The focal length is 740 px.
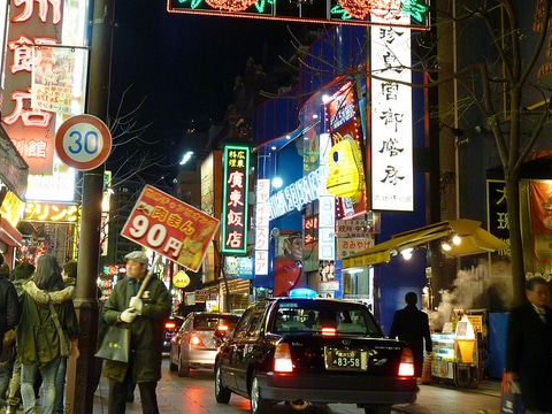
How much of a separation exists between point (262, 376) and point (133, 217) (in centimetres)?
291

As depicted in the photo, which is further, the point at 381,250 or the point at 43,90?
the point at 381,250

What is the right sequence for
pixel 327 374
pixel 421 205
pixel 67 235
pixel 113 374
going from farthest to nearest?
pixel 67 235 → pixel 421 205 → pixel 327 374 → pixel 113 374

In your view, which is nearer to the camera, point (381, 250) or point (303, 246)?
point (381, 250)

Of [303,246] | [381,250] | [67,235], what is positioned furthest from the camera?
[67,235]

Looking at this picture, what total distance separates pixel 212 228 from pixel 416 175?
627 inches

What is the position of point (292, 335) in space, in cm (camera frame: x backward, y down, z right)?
(-957, 165, 21)

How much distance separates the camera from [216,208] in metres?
51.0

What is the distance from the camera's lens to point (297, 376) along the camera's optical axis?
932 centimetres

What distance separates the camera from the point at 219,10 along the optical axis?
438 inches

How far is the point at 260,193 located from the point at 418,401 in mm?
26079

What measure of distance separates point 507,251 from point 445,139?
5252 mm

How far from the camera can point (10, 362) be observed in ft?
29.9

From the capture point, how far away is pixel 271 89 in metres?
57.3

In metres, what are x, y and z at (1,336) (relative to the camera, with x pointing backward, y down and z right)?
(-7.50, 1.32, -2.80)

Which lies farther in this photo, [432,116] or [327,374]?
[432,116]

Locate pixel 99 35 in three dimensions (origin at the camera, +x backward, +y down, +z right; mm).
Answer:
(-7833, -1828, -1876)

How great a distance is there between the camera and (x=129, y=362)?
754cm

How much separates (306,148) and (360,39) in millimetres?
7140

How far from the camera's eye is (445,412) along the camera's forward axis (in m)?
11.5

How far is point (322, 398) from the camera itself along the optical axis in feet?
30.6

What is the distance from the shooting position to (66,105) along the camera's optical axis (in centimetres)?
1139

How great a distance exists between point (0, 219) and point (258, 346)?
10634 millimetres
